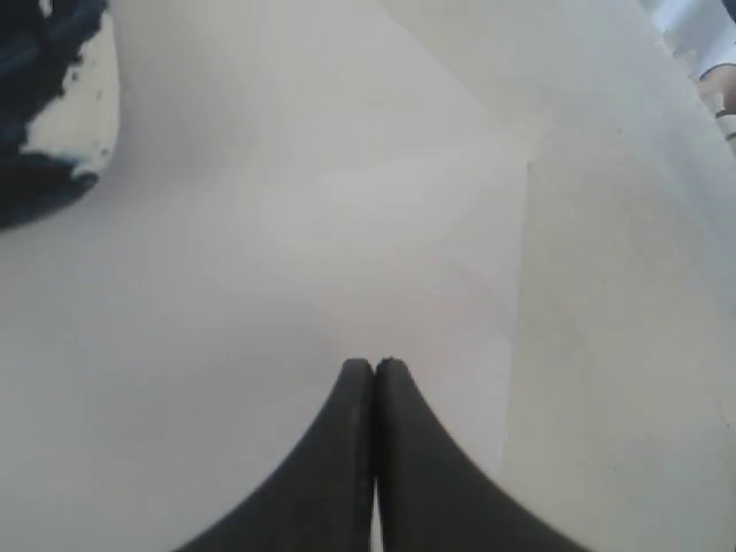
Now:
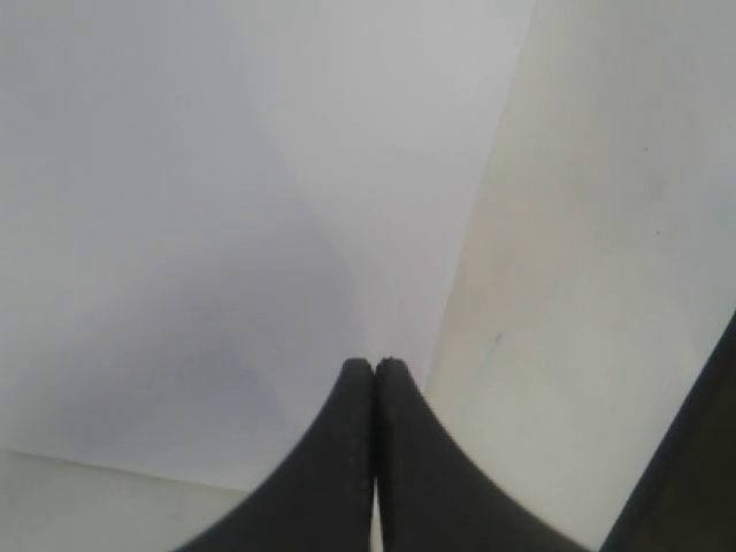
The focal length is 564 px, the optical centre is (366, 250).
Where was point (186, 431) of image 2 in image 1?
out of view
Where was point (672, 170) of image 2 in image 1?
[646, 484]
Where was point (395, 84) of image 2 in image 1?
hidden
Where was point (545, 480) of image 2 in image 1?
out of view
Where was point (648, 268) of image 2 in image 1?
out of view
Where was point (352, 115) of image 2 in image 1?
hidden
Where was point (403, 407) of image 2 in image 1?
on the gripper
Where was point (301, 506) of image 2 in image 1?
on the gripper
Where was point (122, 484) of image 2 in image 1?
out of view
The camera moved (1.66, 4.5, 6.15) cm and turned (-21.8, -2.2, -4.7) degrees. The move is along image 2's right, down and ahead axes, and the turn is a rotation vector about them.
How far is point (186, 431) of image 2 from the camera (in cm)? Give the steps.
Match in image 1: out of view, so can't triangulate
Estimated depth ~ 11.2 cm
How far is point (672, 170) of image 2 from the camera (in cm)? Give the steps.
Match in image 1: (646, 484)
Lens distortion: small
With the camera's turn undone = (646, 484) rotated by (21.8, 2.2, 4.7) degrees = (638, 280)
Shift in y = 280 - 170 = 110 px
Pixels from centre = 280 - 250 = 30 px
Depth = (focal length * move down - pixels from centre * move ahead) / shift = (564 * 4.5 - 30 * 6.15) / 110 = (2538 - 184.5) / 110 = 2353.5 / 110 = 21.4 cm
